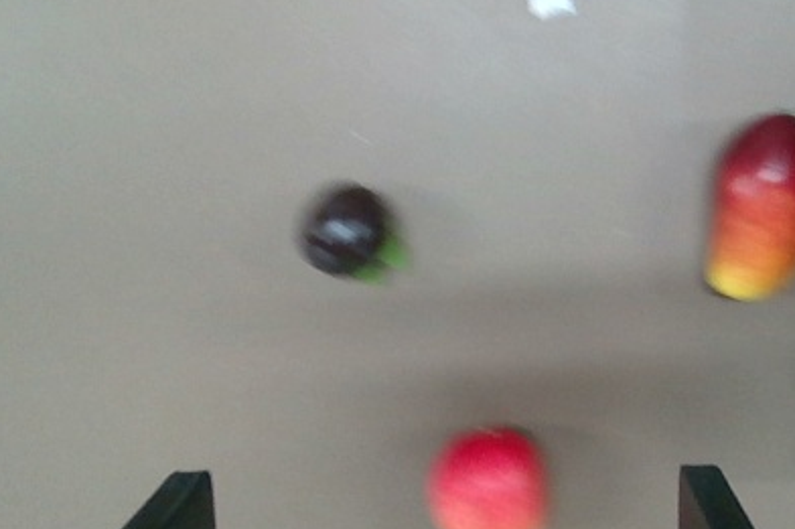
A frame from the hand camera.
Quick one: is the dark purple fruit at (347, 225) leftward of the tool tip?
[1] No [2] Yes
2
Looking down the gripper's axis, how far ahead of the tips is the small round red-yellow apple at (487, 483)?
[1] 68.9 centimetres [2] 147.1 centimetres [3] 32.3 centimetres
3
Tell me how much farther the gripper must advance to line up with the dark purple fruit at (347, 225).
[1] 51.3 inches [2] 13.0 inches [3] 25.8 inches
2
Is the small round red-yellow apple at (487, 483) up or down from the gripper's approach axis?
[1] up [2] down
2
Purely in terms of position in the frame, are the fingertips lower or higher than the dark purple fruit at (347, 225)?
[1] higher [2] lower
2
